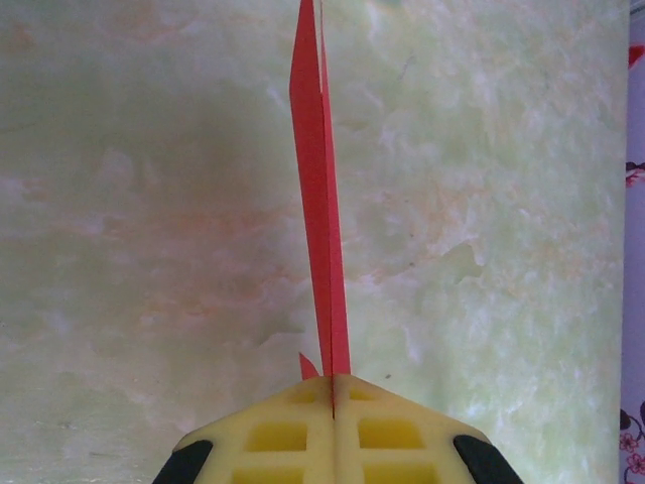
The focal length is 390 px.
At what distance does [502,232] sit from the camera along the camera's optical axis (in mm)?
317

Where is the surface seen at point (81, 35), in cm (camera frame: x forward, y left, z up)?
(16.1, 10.1, 8.6)

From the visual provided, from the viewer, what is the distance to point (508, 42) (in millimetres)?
340

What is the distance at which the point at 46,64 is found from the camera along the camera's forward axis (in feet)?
0.504

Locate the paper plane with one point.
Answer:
(320, 201)

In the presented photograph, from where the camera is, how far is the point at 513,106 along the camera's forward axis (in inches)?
13.31

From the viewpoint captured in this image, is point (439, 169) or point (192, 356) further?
point (439, 169)

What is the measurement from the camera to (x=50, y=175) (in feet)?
0.499

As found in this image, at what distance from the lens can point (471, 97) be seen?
0.305 meters

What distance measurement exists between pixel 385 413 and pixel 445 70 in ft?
0.924

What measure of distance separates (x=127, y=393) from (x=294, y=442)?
0.121 meters

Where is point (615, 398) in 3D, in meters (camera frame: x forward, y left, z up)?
(0.414, -0.310, -0.167)

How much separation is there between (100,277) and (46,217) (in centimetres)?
3.0

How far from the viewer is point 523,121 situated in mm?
346

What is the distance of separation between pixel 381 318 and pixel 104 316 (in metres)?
0.150

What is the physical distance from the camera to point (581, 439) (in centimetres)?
37.0

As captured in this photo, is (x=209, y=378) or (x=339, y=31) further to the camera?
(x=339, y=31)

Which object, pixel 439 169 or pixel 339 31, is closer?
pixel 339 31
